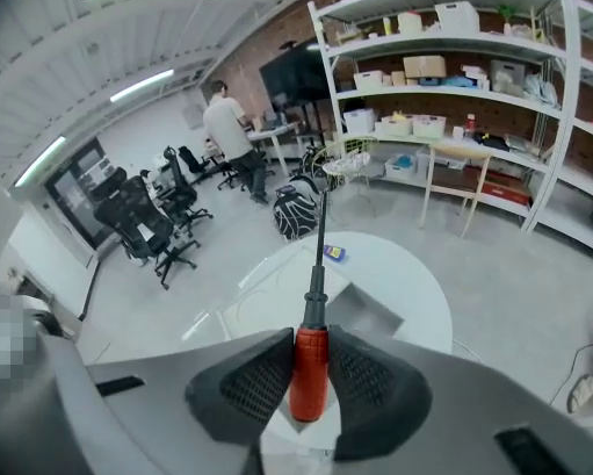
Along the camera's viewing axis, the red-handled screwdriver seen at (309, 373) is 4 in out.
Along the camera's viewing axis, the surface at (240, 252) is 66 in out.
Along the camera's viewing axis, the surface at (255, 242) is 68 in out.
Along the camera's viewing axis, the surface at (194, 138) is 152 in out.
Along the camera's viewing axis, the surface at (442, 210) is 49 in out.
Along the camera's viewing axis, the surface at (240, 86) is 104 in out.
